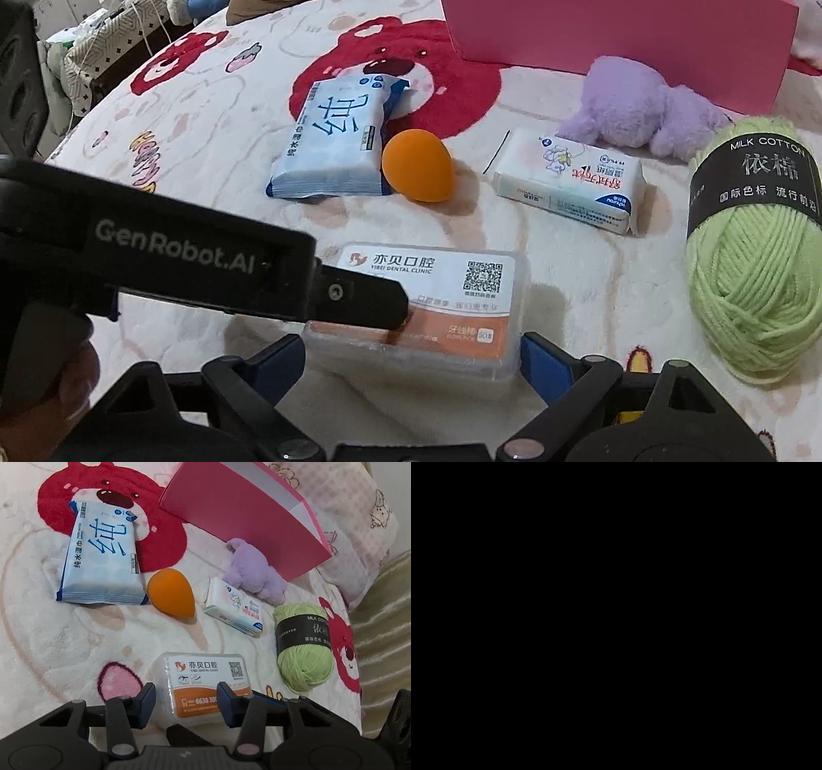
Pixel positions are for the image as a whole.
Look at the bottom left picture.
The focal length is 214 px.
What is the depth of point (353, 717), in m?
0.334
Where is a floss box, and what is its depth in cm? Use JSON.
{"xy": [201, 684], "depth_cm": 15.8}
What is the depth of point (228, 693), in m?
0.120
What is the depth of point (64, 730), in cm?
6.5
